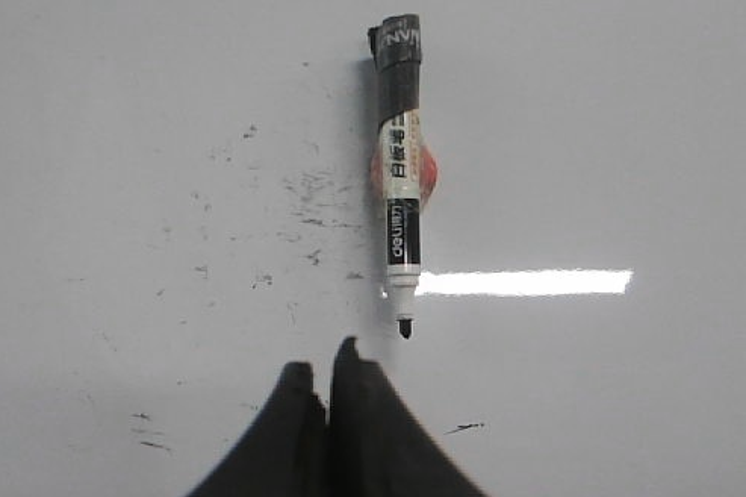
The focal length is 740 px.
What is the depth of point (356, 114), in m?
0.34
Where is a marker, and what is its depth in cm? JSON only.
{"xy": [397, 40], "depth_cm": 31.6}
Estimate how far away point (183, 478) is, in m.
0.33
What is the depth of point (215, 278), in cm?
33.5
